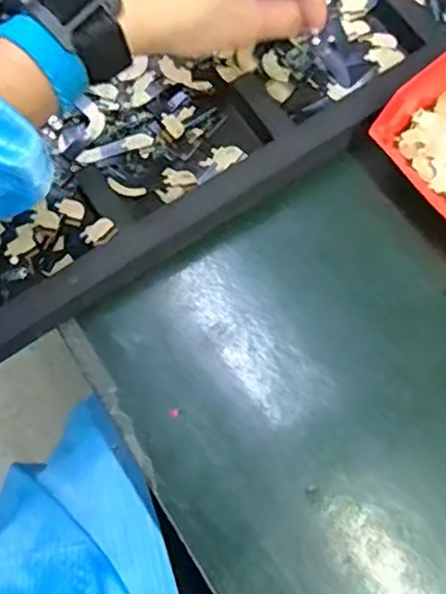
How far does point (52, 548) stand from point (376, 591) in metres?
0.25

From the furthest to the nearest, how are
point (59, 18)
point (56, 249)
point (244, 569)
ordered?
point (56, 249) → point (244, 569) → point (59, 18)

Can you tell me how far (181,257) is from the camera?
401 millimetres

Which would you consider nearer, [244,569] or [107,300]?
[244,569]

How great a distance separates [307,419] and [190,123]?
20.2 centimetres

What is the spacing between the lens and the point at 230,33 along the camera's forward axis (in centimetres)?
33.3

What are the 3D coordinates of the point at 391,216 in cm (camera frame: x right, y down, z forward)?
(10.7, -5.1, 41.1)

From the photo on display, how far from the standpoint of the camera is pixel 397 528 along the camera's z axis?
35.9cm

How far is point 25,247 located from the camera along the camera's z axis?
0.40 metres

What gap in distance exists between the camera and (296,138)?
39.0 cm

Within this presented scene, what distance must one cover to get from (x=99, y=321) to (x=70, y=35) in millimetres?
167

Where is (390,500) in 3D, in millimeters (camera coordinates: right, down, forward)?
(95, 115, 364)

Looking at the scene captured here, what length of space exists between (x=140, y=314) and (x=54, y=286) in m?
0.06

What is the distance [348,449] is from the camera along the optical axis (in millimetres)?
370

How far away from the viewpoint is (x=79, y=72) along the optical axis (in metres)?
0.32

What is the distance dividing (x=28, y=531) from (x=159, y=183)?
290 mm

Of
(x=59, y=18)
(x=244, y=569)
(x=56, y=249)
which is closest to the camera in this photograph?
(x=59, y=18)

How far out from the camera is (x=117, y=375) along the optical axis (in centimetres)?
38.7

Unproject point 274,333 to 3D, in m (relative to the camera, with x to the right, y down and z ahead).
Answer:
(0.032, 0.022, 0.395)

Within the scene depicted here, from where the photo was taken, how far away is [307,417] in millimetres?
376

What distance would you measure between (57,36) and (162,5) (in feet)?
0.17
